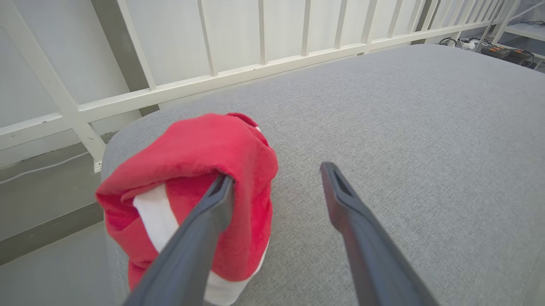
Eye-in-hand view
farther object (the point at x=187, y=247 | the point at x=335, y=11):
point at x=335, y=11
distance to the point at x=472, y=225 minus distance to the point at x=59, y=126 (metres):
-0.35
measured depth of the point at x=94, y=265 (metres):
0.45
